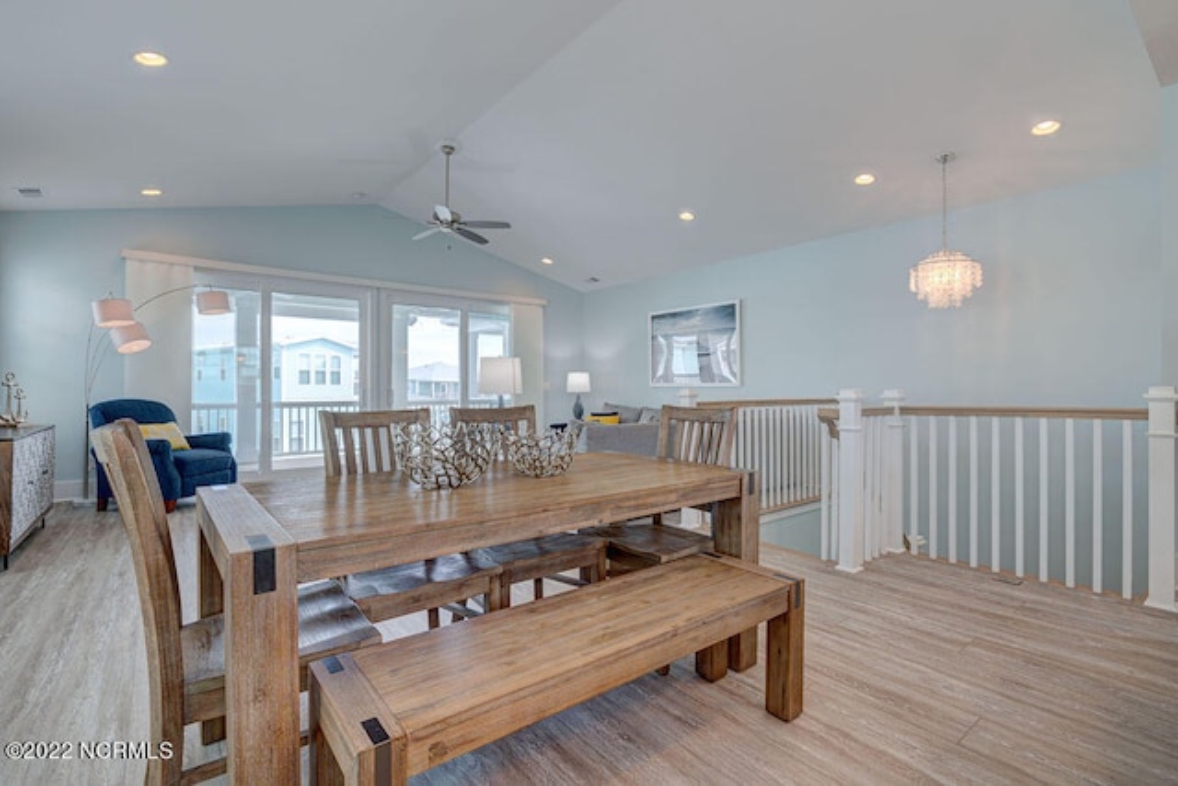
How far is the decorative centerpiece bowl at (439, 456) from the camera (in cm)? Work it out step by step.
Opposite edges: (394, 448), (500, 446)
Real size ≈ 35.7 cm
Size in the image = √((500 − 394)² + (448 − 446)²) = 106 px
Focal length ≈ 560 px
Depth = focal length × real size / size in the image = 560 × 35.7 / 106 = 188.6 cm
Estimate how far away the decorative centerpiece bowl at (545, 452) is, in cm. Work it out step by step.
Opposite edges: (502, 449), (576, 445)
Real size ≈ 27.8 cm
Size in the image = √((576 − 502)² + (449 − 445)²) = 74 px
Depth = focal length × real size / size in the image = 560 × 27.8 / 74 = 210.4 cm
